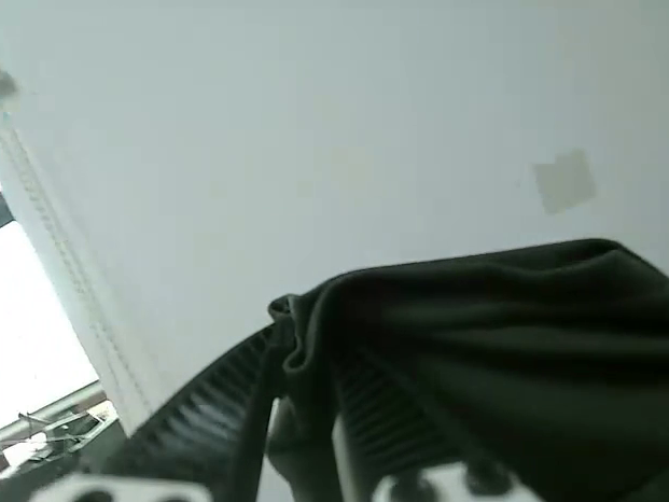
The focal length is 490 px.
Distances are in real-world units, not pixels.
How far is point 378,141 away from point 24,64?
46.3 centimetres

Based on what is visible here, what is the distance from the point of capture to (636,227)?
1.916 feet

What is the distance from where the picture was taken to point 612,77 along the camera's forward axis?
0.584 metres

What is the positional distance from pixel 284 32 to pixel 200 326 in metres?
0.392

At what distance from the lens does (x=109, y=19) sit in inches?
23.96

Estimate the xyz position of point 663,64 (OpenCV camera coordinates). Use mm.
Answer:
(388, -221, 578)

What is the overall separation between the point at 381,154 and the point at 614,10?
319 millimetres

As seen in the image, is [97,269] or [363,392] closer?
[363,392]

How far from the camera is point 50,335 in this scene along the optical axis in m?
1.550

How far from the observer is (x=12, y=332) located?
156.0cm

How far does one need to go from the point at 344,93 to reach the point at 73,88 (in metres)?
0.346

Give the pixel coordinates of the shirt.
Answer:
[492,326]

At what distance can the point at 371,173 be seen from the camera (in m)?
0.614

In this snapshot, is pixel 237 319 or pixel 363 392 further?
pixel 237 319

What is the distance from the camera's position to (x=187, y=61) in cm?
61.0

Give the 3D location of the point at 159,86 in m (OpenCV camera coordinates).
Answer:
(-0.221, -0.208, 0.615)

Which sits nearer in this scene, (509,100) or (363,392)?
(363,392)

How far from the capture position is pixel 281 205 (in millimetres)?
625
